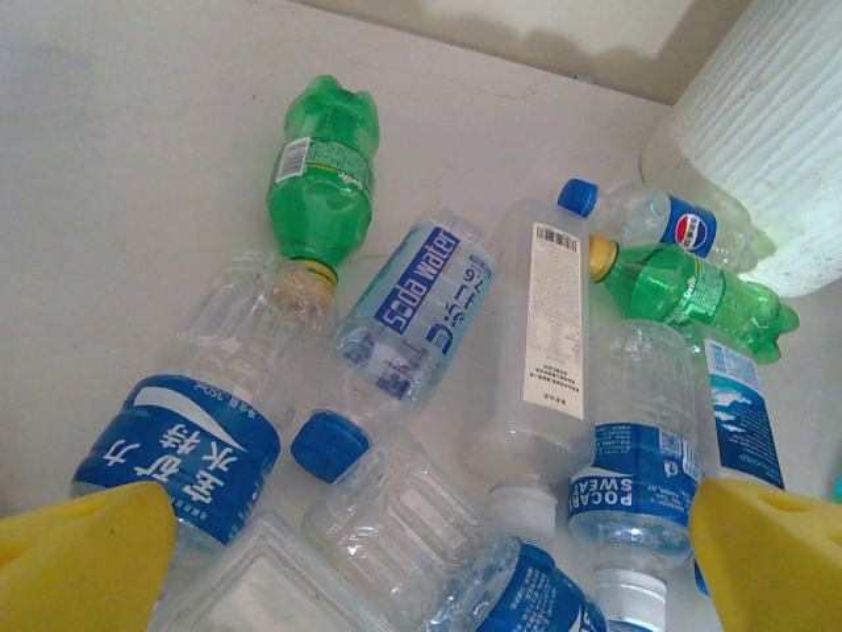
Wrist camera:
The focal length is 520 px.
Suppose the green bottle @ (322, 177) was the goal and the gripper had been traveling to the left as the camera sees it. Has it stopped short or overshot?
stopped short
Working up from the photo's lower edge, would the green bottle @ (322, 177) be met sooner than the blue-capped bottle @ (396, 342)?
no
